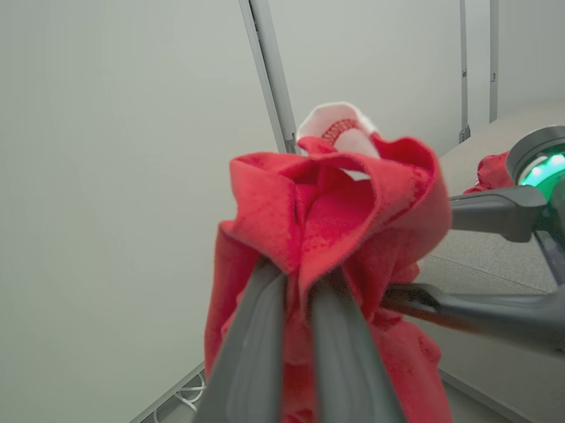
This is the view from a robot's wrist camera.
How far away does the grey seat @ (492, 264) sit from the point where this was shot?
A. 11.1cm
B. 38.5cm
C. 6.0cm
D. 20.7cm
B
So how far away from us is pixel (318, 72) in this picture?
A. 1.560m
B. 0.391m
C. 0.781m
C
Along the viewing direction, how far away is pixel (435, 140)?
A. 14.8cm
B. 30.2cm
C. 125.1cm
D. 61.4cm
C
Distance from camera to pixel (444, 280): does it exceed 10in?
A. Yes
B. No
A
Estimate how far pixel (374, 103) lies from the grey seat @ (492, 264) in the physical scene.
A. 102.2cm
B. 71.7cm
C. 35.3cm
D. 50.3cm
B
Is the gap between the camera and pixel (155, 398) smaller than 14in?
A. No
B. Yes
A
